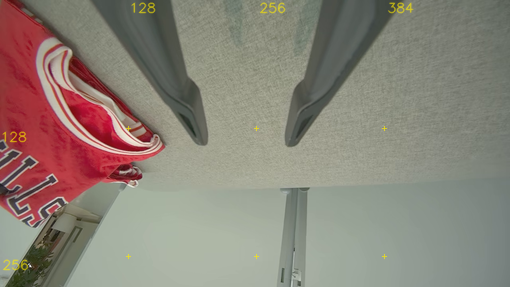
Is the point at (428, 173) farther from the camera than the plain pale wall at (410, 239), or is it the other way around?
the plain pale wall at (410, 239)
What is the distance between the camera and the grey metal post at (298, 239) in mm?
569 millimeters
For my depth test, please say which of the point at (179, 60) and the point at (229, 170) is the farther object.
the point at (229, 170)
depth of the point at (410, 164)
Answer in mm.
229 millimeters
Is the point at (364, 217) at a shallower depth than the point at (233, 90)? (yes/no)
no
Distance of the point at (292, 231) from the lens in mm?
593 millimeters
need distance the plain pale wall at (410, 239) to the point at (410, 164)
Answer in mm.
347 millimeters
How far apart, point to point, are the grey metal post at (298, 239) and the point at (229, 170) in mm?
377 millimeters
